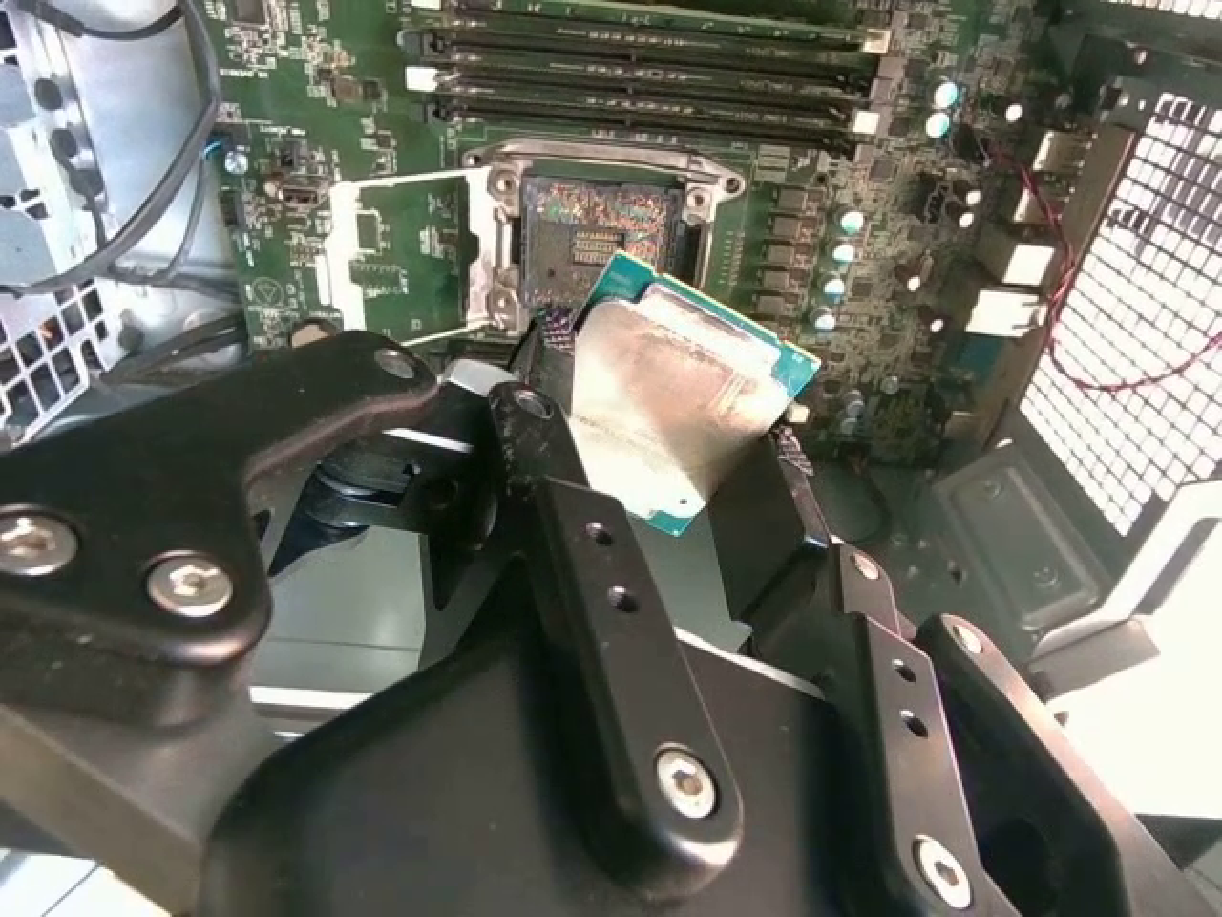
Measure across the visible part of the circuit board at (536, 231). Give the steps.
True size ≈ 28.4 cm
Opposite edges: (231, 231), (978, 231)
Size in the image = 978 - 231 = 747 px
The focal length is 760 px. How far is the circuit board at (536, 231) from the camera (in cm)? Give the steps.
Depth = focal length * true size / size in the image = 760 * 28.4 / 747 = 28.9 cm
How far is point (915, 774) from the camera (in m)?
0.08
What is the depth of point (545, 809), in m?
0.06
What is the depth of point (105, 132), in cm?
28.3
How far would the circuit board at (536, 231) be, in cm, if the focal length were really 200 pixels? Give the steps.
Depth = focal length * true size / size in the image = 200 * 28.4 / 747 = 7.6 cm
